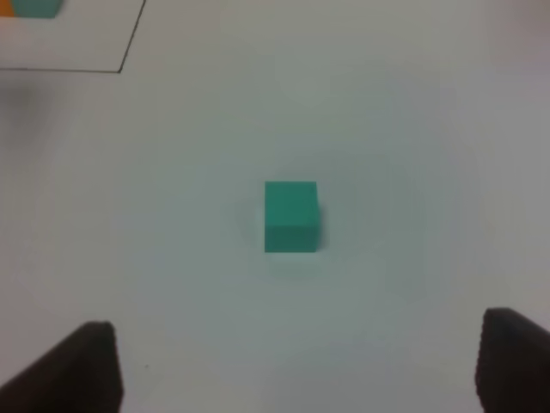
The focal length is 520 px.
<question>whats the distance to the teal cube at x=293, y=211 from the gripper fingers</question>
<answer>26.9 cm</answer>
